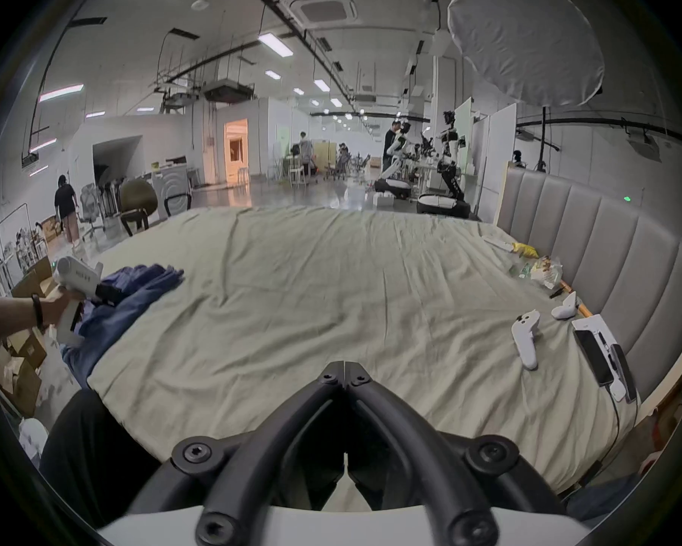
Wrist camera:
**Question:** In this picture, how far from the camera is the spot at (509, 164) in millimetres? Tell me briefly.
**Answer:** The spot at (509, 164) has a depth from the camera of 812 mm.

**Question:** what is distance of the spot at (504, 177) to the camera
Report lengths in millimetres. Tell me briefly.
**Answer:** The estimated depth of the spot at (504, 177) from the camera is 862 mm.

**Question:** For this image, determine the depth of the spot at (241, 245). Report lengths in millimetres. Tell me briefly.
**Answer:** Relative to the camera, the spot at (241, 245) sits at a depth of 646 mm.

